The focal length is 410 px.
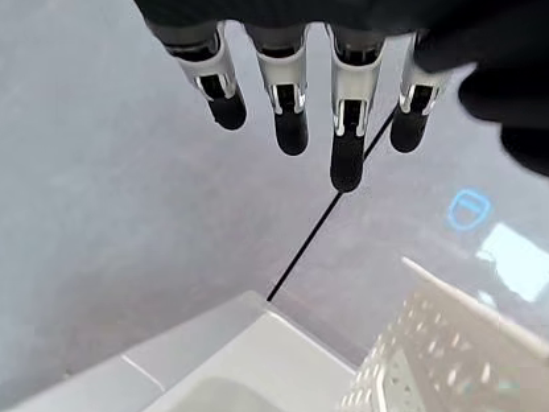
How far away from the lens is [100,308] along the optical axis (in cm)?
51.0

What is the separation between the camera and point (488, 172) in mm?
434

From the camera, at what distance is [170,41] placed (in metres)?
0.126

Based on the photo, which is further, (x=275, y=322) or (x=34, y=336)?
(x=34, y=336)

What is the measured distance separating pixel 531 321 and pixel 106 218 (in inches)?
19.64

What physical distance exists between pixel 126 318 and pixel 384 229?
0.317 metres

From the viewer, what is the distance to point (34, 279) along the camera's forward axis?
0.530 metres

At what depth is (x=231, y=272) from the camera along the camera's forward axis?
0.483m

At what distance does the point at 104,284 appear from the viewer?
1.681 feet

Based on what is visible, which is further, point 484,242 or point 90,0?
point 90,0

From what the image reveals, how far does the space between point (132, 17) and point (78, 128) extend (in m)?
0.145

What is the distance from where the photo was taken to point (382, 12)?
0.237ft

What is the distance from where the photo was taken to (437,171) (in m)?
0.446

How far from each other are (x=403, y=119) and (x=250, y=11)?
0.115 metres

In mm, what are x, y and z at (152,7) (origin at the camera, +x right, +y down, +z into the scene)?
(-25, -41, 96)

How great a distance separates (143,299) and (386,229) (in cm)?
29.2

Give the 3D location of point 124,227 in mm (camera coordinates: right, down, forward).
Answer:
(-171, 27, 514)

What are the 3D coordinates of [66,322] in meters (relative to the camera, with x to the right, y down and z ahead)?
(-0.240, 0.139, 0.517)

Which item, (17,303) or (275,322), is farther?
(17,303)

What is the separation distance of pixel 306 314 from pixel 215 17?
15.88 inches

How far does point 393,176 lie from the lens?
45.6 cm
